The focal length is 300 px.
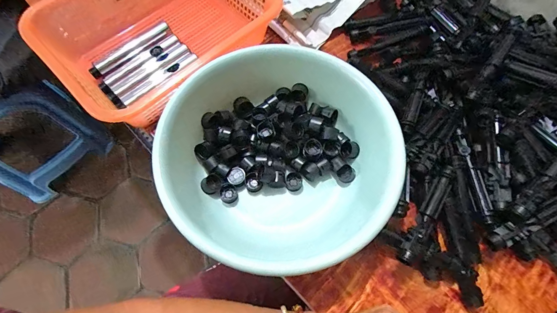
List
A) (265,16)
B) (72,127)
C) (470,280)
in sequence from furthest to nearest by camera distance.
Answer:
(72,127) → (265,16) → (470,280)

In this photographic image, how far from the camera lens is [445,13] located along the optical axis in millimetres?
546

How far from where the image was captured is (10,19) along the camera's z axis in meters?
0.62

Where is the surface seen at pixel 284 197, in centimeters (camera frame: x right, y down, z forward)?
(0.9, 5.9, 43.3)

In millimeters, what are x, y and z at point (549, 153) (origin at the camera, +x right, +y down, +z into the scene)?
(353, -4, 386)

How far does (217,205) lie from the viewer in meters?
0.42

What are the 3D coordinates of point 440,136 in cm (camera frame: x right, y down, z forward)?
(23.5, -2.9, 43.1)

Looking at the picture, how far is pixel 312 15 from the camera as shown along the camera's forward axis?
0.56 m

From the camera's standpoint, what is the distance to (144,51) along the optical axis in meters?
0.52

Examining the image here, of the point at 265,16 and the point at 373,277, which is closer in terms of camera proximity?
the point at 373,277

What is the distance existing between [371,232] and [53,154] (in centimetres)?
134.2

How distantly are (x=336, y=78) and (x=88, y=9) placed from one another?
1.590ft

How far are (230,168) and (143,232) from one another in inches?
36.06

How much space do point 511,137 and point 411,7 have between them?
1.026 ft

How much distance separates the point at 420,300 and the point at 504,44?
0.40m

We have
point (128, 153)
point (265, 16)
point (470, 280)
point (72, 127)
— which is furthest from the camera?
point (128, 153)

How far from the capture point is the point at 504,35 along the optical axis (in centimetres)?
46.7

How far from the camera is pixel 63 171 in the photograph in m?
1.15

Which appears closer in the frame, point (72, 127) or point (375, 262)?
point (375, 262)

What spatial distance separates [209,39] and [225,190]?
0.32 m

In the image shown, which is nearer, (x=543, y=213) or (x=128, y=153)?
(x=543, y=213)

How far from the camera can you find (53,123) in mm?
1076
